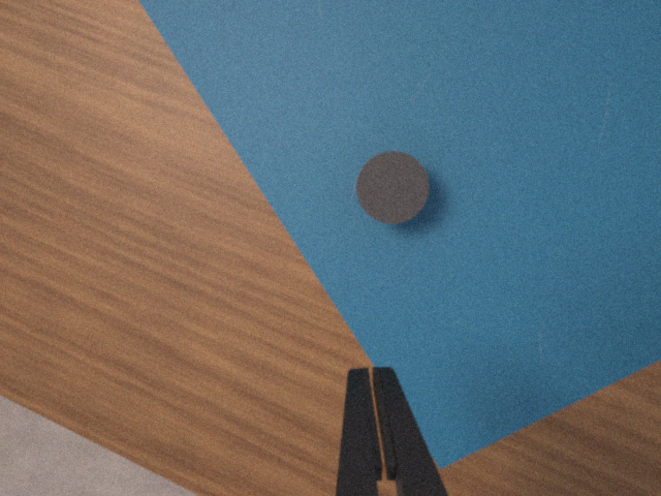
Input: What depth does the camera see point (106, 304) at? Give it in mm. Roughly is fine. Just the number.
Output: 218
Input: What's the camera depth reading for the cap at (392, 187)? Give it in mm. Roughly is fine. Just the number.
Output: 169
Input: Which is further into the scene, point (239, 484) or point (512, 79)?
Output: point (239, 484)
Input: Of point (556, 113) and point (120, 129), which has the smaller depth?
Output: point (556, 113)
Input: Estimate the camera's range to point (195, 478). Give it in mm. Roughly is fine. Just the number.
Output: 220
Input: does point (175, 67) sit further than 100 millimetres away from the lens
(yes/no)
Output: yes
